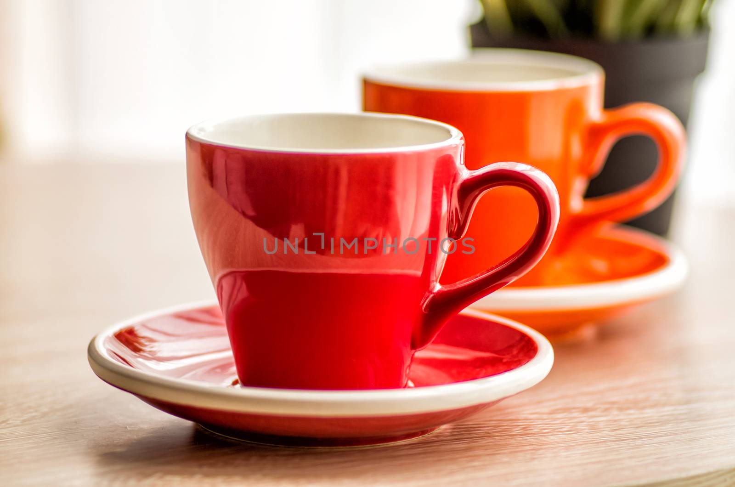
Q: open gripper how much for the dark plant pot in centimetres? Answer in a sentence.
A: Edge to edge, the dark plant pot spans 8.1 cm.
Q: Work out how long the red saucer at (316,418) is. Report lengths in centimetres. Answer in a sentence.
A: The span of the red saucer at (316,418) along its longest direction is 10.8 cm.
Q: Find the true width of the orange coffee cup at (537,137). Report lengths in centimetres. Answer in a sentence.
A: Edge to edge, the orange coffee cup at (537,137) spans 10.1 cm.
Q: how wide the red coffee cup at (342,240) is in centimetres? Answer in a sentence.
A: From the image, the width of the red coffee cup at (342,240) is estimated at 8.8 cm.
